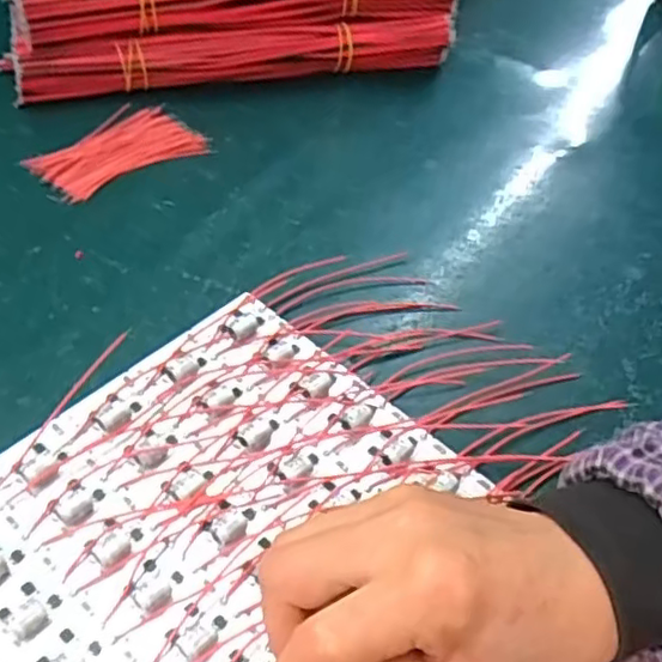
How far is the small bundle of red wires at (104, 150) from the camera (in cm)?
46.8
